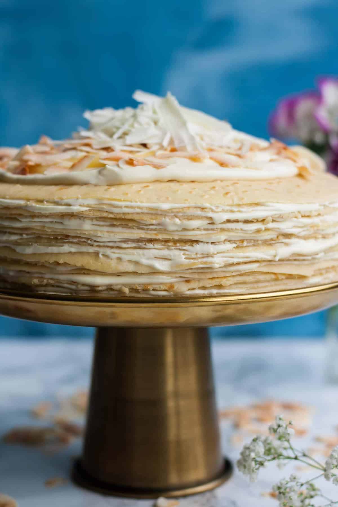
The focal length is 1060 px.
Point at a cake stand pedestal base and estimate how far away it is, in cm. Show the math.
Pixel: (152, 415)
Opposite edges: (149, 497), (153, 328)
Size in pixels = √((153 − 149)² + (497 − 328)²) = 169 px
Actual size ≈ 10.8 cm
Depth = focal length × actual size / size in pixels = 1060 × 10.8 / 169 = 67.7 cm
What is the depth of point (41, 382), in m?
0.879
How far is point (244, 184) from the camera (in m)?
0.603
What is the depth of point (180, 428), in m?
0.679
